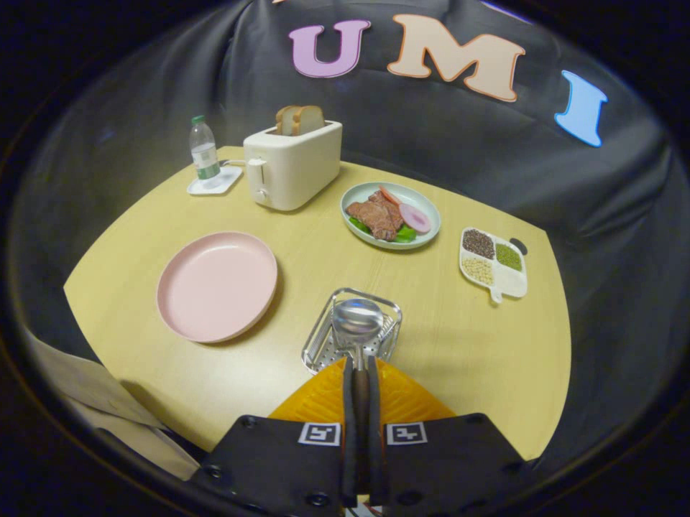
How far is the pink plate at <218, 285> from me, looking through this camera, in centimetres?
33.3
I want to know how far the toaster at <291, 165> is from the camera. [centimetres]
37.0
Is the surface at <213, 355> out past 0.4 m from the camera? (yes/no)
no
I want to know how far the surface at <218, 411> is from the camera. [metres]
0.211
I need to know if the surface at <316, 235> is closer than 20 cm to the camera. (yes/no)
no
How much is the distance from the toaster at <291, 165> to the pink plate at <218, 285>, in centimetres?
25.6
